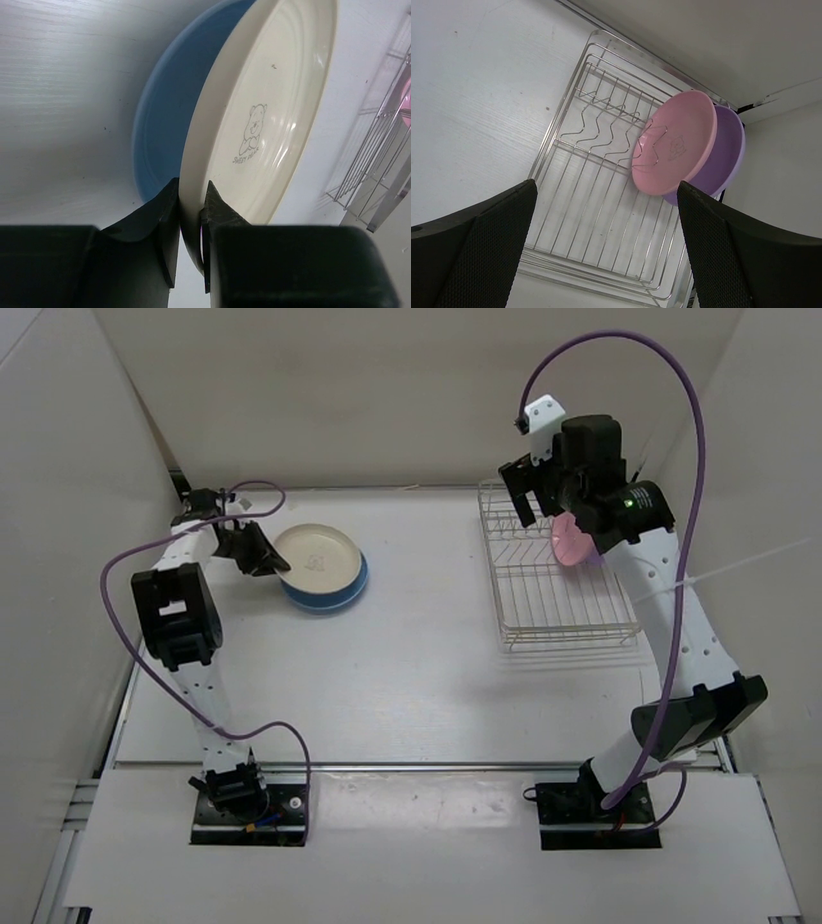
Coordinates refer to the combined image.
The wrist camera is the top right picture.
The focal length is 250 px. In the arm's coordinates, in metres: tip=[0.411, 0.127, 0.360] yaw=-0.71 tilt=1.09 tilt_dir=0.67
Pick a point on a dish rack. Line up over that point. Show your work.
Dish rack: at (572, 144)
Going straight down, the gripper lands at: (552, 195)
Offset right in the picture ≈ 0.030 m
Offset up in the picture ≈ 0.096 m
Picture right, in the arm's axes = (cos(yaw), sin(yaw)) = (cos(-0.71), sin(-0.71)) = (0.758, -0.652)
Picture up, in the arm's axes = (-sin(yaw), cos(yaw)) = (0.652, 0.758)
Move = offset right · picture right + offset up · picture up = 0.030 · (0.758, -0.652) + 0.096 · (0.652, 0.758) = (0.085, 0.053) m
New position = tip + move = (0.411, 0.127) + (0.085, 0.053) = (0.496, 0.180) m
Length of the move = √(0.085² + 0.053²) = 0.100 m
Lined up to begin with (within 0.02 m)? 0.100 ≥ 0.02, so no
